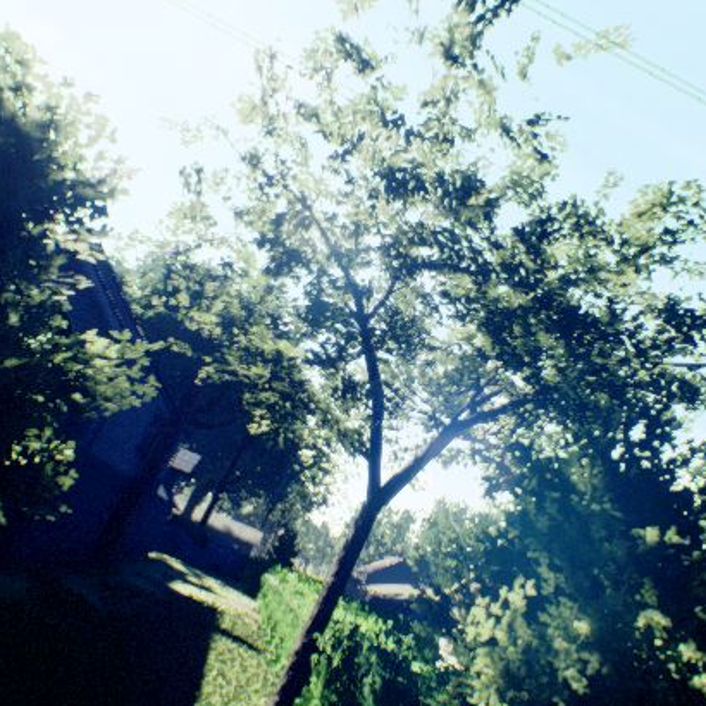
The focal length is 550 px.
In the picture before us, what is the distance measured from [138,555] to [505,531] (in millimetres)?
34199

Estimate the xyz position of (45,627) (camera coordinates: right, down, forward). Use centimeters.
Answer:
(-681, 608, 1303)

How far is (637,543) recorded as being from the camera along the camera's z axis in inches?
192

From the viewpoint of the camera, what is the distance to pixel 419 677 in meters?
7.96

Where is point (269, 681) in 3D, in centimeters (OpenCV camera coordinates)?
(-223, 894, 1571)

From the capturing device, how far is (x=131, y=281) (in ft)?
205

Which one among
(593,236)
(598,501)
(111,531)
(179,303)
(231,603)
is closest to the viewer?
(598,501)

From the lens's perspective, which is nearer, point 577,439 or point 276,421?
point 577,439

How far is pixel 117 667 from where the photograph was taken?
1223 cm

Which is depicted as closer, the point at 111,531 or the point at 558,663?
the point at 558,663

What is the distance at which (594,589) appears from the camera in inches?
212

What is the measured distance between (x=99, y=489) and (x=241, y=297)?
146ft

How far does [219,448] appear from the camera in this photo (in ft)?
233

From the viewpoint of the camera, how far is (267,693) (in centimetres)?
1431

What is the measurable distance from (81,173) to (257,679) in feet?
46.6

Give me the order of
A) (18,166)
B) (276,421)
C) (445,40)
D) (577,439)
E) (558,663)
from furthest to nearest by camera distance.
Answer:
(276,421)
(445,40)
(577,439)
(18,166)
(558,663)

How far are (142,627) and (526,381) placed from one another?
40.5 ft

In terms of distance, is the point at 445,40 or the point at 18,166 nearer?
the point at 18,166

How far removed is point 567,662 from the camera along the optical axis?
432 cm

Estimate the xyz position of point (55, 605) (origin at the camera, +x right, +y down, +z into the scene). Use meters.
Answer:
(-7.14, 6.06, 14.09)

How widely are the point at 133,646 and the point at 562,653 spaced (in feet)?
41.8

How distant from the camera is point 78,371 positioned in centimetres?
624

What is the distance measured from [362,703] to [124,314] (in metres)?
13.7
